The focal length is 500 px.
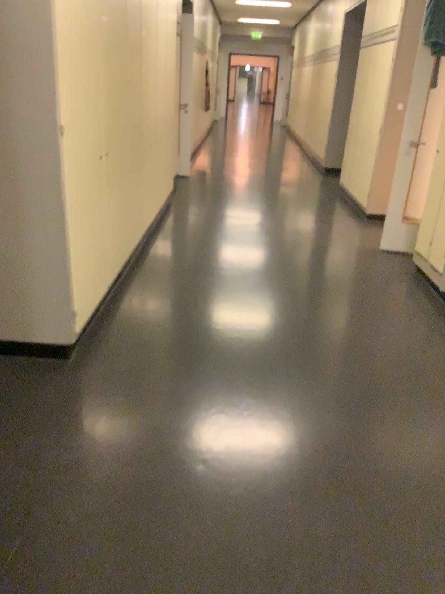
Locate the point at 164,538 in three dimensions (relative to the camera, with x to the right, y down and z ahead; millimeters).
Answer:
(-185, 802, 1613)

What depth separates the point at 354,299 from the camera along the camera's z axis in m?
3.55

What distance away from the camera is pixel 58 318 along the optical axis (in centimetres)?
250

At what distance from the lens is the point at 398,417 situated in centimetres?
230

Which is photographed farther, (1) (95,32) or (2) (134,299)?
(2) (134,299)

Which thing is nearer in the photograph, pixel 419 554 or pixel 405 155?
pixel 419 554

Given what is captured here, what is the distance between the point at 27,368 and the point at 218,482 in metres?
1.20

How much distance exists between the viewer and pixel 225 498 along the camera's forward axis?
1791mm

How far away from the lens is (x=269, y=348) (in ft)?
9.24

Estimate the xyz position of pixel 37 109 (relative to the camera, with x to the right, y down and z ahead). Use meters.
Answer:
(-0.78, -0.77, 2.10)

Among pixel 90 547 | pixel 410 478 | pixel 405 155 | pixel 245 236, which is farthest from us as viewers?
pixel 245 236

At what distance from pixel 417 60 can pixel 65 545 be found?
169 inches

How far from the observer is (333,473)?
195 centimetres

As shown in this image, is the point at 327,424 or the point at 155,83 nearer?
the point at 327,424

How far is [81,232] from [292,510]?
63.8 inches

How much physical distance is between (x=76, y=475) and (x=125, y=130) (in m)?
2.31

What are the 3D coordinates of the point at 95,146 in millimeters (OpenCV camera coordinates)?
(-666, -759, 2621)

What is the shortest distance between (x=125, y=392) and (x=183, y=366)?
0.36 meters

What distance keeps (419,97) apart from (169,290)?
8.70ft

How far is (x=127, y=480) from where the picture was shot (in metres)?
1.84

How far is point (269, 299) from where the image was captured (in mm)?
3447

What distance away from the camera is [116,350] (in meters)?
2.71

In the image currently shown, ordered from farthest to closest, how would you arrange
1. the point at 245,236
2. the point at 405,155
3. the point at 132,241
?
the point at 245,236 > the point at 405,155 > the point at 132,241
